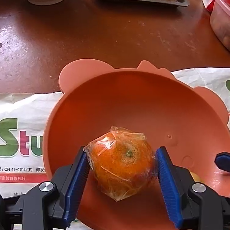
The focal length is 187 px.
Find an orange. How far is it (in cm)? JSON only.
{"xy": [123, 167], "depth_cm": 9.8}
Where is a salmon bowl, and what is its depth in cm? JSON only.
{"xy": [128, 101], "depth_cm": 16.2}
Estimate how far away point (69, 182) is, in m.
0.080
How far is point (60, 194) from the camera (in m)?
0.073
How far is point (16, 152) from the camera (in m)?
0.120
